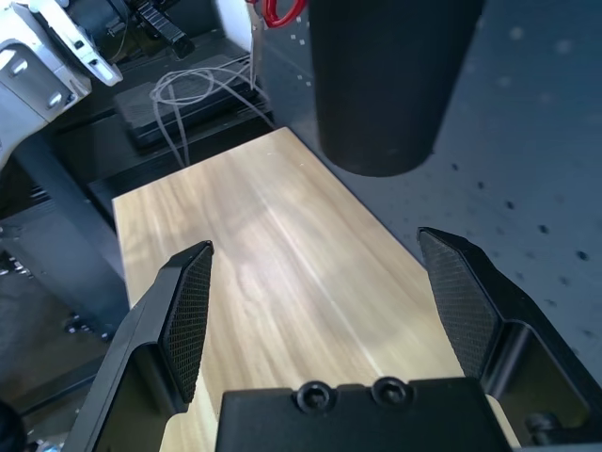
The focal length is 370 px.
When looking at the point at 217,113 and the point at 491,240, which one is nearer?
the point at 491,240

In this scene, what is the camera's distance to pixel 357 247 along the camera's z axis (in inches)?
15.11

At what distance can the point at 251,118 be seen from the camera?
0.752 meters

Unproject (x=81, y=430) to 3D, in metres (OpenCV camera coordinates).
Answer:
(-0.037, 0.035, 0.063)

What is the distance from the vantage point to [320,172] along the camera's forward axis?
475mm

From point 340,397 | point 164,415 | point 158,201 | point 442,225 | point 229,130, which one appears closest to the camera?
point 340,397

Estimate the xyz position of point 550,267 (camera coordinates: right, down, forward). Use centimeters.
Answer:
(14.9, 2.5, 21.5)

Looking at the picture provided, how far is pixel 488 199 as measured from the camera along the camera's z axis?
23.6 centimetres

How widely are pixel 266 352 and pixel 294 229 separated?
0.464 feet

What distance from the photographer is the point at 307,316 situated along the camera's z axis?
340 millimetres

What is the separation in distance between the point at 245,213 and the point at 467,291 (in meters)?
0.364

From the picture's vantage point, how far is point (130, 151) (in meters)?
0.725

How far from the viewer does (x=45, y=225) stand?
65.8 cm

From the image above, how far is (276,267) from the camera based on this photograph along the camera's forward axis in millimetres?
382

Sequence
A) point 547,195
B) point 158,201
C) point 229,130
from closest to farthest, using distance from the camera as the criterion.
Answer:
point 547,195 < point 158,201 < point 229,130

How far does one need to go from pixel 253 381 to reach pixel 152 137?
566mm

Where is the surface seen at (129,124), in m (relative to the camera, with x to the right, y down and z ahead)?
(-0.331, -0.201, 0.731)

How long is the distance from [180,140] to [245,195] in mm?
345

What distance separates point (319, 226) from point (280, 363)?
0.509 feet

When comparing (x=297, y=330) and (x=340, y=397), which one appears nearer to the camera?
(x=340, y=397)

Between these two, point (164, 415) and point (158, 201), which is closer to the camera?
point (164, 415)

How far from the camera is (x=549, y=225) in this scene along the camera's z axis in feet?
0.663

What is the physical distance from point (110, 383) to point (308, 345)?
10.52 inches
